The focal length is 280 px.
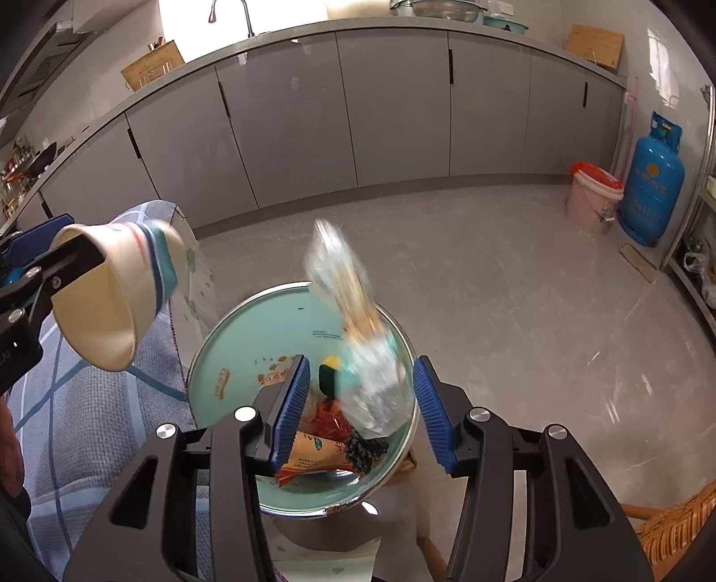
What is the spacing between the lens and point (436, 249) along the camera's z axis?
896 mm

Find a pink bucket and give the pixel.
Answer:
(593, 196)

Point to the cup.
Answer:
[117, 295]

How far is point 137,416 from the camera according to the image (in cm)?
12.7

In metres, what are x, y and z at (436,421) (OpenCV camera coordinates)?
(0.025, 0.041, 0.080)

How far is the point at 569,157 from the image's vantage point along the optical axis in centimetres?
101.7

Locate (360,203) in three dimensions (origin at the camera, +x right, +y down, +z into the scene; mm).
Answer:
(5, -390, 1141)

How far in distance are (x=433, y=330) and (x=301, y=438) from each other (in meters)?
0.51

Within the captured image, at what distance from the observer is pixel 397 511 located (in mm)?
403

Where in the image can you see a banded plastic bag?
(354,322)

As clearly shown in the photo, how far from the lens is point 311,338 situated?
34.1cm

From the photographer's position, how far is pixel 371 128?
2.946 ft

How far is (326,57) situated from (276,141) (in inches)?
14.36

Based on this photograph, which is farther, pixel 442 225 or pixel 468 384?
pixel 442 225

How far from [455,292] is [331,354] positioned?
1.731 feet

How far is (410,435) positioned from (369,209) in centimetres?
101.4

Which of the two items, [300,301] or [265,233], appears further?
[265,233]

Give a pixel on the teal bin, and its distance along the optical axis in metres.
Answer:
[224, 340], 0.263 metres

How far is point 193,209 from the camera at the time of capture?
39.36 inches

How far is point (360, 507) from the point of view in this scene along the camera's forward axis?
41.5 centimetres

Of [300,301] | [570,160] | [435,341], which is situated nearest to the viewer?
[300,301]
